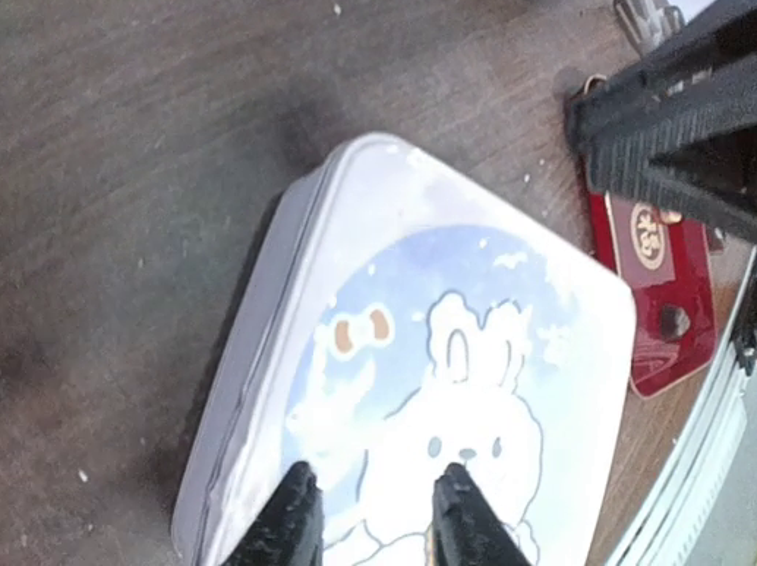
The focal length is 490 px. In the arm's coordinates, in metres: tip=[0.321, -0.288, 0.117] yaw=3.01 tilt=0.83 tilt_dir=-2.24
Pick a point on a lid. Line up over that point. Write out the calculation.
Lid: pixel (445, 332)
Going straight down, the gripper lands at: (293, 444)
Error right in the image ≈ 0.059 m
Error up in the image ≈ 0.036 m
Image right, in the arm's axes = (cos(yaw), sin(yaw)) = (cos(3.01), sin(3.01)) = (-0.991, 0.131)
Image up, in the arm's axes = (-sin(yaw), cos(yaw)) = (-0.131, -0.991)
Move = error right × image right + error up × image up = 0.059 × (-0.991, 0.131) + 0.036 × (-0.131, -0.991) = (-0.063, -0.028) m
Goal = tip + move = (0.321, -0.288) + (-0.063, -0.028) = (0.258, -0.316) m
Distance to move = √((-0.063)² + (-0.028)²) = 0.069 m
Already lined up (within 0.02 m)? 0.069 ≥ 0.02, so no
